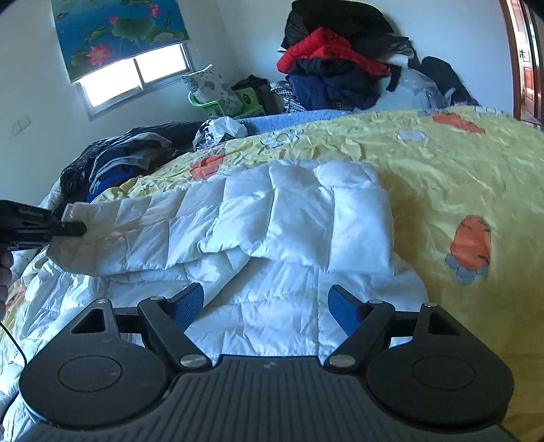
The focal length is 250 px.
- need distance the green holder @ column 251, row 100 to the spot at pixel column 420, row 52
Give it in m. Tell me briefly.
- roughly 1.513 m
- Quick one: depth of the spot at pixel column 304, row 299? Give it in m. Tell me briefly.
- Depth: 0.177 m.
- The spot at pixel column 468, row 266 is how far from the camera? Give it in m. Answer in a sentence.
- The depth is 0.167 m.
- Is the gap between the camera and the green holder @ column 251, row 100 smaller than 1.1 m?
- no
